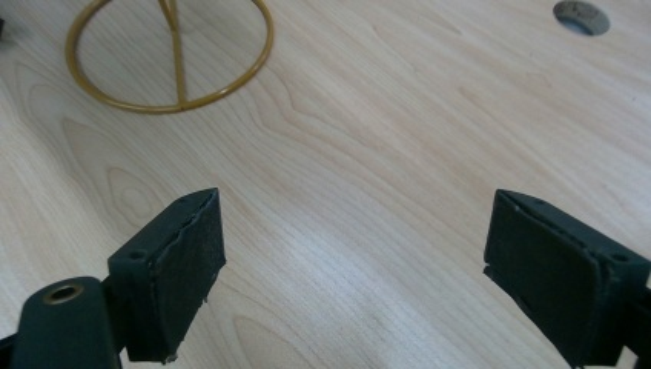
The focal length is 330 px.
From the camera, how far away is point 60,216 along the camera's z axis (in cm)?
19.7

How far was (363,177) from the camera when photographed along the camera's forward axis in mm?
216

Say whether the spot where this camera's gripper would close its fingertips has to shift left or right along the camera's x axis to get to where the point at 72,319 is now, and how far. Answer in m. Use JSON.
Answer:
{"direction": "left", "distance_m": 0.050}

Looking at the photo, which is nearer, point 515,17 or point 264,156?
point 264,156

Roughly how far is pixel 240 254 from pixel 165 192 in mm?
63

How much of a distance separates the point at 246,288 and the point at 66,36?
249mm

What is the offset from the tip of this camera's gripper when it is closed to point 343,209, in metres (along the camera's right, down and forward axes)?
(0.003, 0.007, 0.093)

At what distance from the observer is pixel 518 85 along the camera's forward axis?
0.258 metres

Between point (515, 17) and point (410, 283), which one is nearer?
point (410, 283)

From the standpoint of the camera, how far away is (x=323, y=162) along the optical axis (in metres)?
0.220

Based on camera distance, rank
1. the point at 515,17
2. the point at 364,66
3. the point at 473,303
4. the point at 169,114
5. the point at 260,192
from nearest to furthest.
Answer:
1. the point at 473,303
2. the point at 260,192
3. the point at 169,114
4. the point at 364,66
5. the point at 515,17

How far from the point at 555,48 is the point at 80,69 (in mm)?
379

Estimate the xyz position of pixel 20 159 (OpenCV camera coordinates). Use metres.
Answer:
(-0.195, -0.017, 0.213)

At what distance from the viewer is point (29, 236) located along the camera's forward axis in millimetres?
191

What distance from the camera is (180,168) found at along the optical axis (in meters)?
0.214

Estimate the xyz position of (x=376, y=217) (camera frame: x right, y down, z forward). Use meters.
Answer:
(0.032, 0.020, 0.204)

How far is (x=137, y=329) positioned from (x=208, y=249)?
25 millimetres

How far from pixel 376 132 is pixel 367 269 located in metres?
0.095

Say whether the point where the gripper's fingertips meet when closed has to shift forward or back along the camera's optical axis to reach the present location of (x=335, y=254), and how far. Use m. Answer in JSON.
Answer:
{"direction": "forward", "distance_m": 0.081}

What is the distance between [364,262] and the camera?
0.192m

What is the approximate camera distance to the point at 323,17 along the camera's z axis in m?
0.283

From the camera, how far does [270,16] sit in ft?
0.915

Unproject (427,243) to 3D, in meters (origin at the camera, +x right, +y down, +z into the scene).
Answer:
(0.062, 0.035, 0.198)

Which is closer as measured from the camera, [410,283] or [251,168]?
[410,283]

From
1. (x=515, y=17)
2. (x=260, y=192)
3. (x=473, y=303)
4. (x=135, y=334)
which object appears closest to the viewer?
(x=135, y=334)

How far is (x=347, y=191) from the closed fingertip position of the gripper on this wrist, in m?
0.099

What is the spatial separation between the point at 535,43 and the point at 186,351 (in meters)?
0.342
